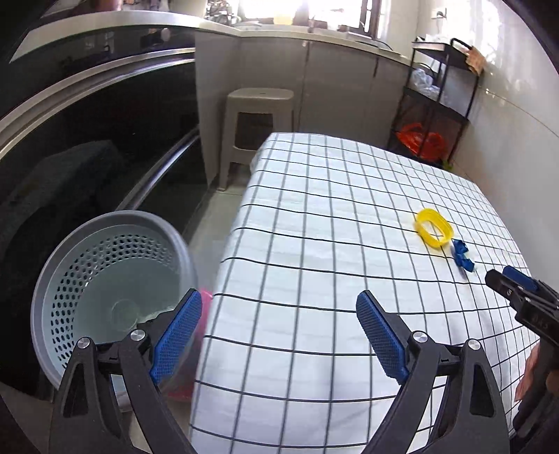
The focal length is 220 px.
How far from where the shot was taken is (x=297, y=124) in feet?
3.530

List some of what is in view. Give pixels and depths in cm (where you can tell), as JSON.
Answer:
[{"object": "grey perforated basket", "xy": [104, 240], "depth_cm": 25.1}, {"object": "checked tablecloth", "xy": [314, 217], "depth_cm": 29.4}, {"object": "clear cup", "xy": [124, 312]}]

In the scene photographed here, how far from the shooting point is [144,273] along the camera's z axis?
30.8cm

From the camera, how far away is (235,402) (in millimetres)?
136

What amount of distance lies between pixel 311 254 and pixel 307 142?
316 millimetres

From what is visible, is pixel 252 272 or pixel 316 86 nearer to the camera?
pixel 252 272

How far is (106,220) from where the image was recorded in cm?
24.0

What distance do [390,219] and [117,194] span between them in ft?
1.704

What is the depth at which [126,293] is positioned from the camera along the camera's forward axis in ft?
1.025

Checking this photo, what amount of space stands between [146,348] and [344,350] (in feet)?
0.566

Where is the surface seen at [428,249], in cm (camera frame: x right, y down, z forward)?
(22.7, 2.3, 26.8)

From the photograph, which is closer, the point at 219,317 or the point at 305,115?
the point at 219,317

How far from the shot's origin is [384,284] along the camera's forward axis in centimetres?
22.7

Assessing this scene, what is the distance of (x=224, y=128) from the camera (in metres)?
0.822

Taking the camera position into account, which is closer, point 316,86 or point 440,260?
point 440,260

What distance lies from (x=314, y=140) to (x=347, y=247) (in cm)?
31.0

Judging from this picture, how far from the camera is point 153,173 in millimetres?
468

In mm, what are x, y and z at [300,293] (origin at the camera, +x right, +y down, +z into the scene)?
(21, 61, 216)
